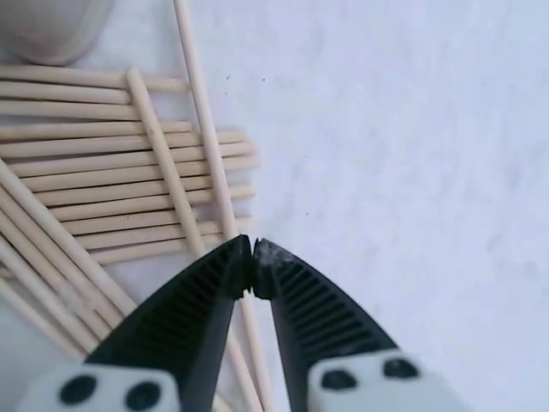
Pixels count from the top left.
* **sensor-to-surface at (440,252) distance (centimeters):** 17
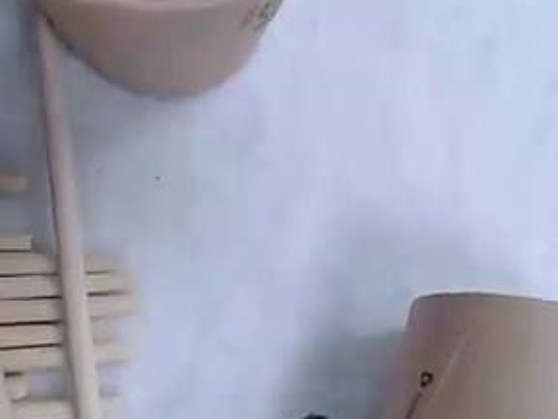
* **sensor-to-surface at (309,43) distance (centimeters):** 24
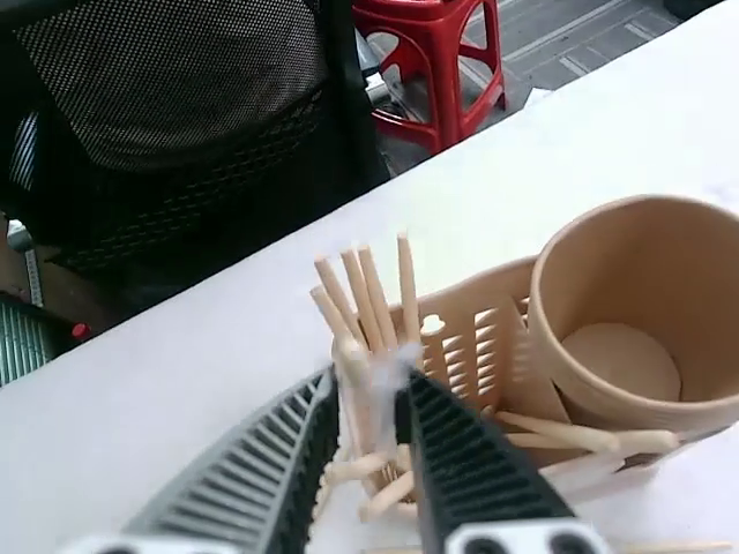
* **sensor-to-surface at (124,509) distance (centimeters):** 35
